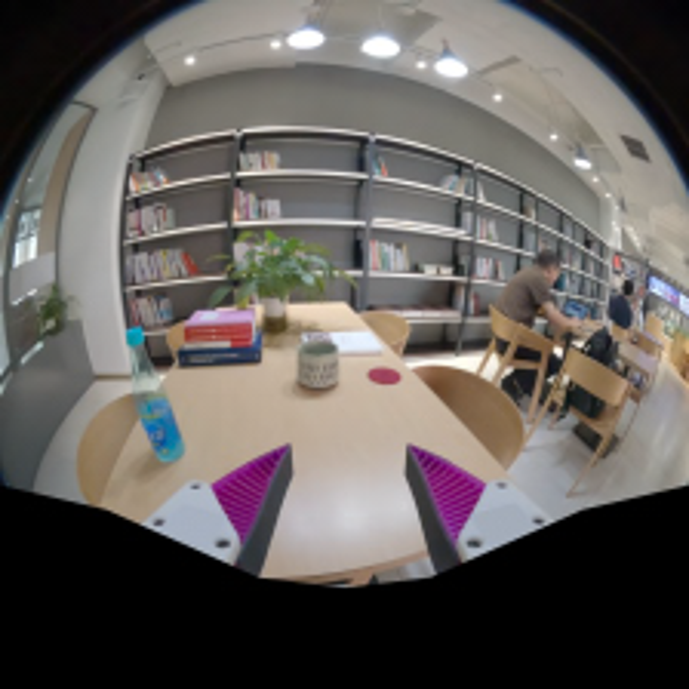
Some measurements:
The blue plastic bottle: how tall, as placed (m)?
About 0.220 m.
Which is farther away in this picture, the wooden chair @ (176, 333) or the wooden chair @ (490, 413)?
The wooden chair @ (176, 333).
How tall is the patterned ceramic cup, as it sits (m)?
About 0.088 m.
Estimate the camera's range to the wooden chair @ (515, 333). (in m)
About 1.421 m.
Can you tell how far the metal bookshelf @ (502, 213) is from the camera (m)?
About 2.435 m.
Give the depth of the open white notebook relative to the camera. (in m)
About 0.850 m.
